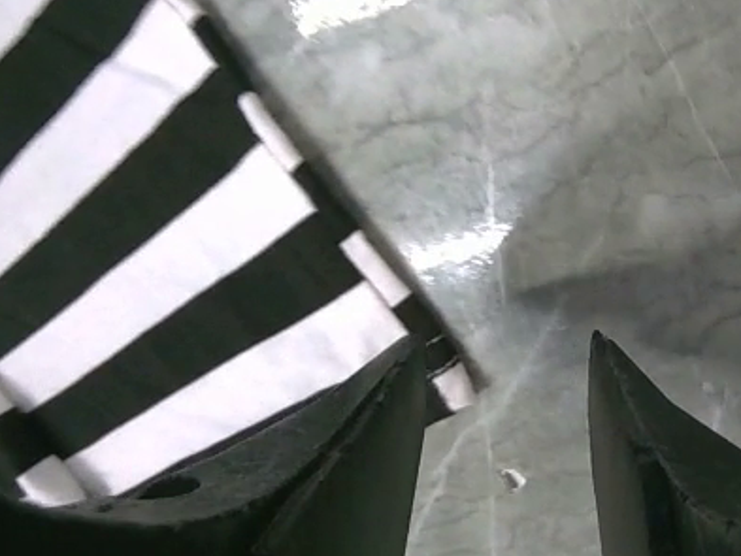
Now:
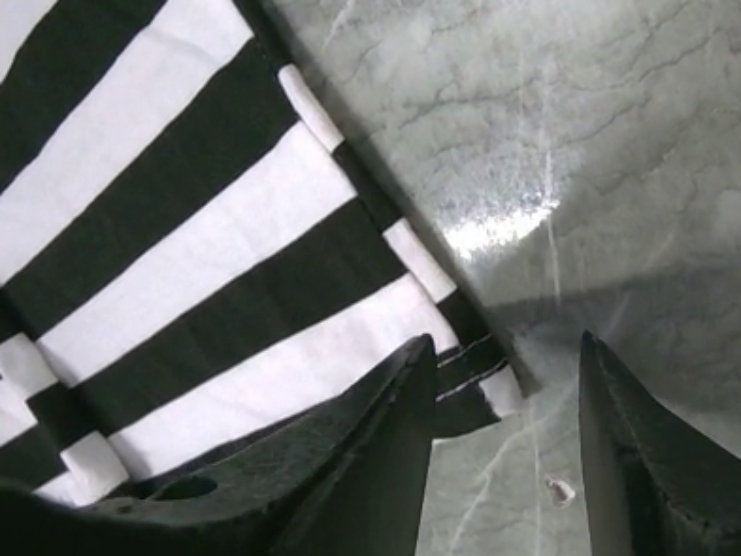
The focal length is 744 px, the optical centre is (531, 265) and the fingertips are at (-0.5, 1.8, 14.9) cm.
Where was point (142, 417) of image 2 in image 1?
[101, 437]
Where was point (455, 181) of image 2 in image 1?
[406, 195]
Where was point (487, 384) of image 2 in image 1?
[441, 380]
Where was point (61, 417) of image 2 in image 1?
[17, 442]
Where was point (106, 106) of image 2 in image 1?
[67, 134]
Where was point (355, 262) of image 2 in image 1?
[314, 273]
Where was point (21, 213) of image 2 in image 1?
out of view
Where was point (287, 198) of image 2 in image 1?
[248, 216]
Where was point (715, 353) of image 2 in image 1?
[645, 340]
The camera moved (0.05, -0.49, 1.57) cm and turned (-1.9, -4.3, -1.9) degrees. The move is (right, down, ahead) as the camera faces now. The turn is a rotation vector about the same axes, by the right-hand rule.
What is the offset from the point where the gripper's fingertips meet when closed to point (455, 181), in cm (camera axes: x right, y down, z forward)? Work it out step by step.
Match in image 1: (406, 195)
Lens distortion: small, but the parallax is too slight for a reliable depth
Estimated depth: about 14.8 cm
Right of the camera = (x - centre x) * depth / focal length = (455 - 531) * 14.8 / 744 = -1.5 cm
Down from the camera = (y - centre y) * depth / focal length = (181 - 265) * 14.8 / 744 = -1.7 cm
Offset = (right, down, depth) - fingertips = (-1.5, -1.7, 14.8) - (-0.5, 1.8, 14.9) = (-1.0, -3.5, -0.1) cm
Would closing now pinch that exact spot? no
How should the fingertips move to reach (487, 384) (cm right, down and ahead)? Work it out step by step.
Match in image 1: (441, 380)
Lens distortion: small
Without the rotation = (441, 380) rotated by (1.9, 4.3, 1.9) degrees = (494, 352)
Disparity in y = 352 - 384 = -32 px
Pixels from centre = 352 - 265 = 87 px
Depth = (focal length * move down - pixels from centre * move ahead) / disparity = (744 * (-0.49) - 87 * 1.57) / (-32) = (-364.56 - 136.59) / (-32) = -501.15 / (-32) = 15.7 cm
Right of the camera = (x - centre x) * depth / focal length = (487 - 531) * 15.7 / 744 = -0.9 cm
Down from the camera = (y - centre y) * depth / focal length = (384 - 265) * 15.7 / 744 = 2.5 cm
Offset = (right, down, depth) - fingertips = (-0.9, 2.5, 15.7) - (-0.5, 1.8, 14.9) = (-0.4, 0.7, 0.8) cm
Would closing now pinch that exact spot? maybe
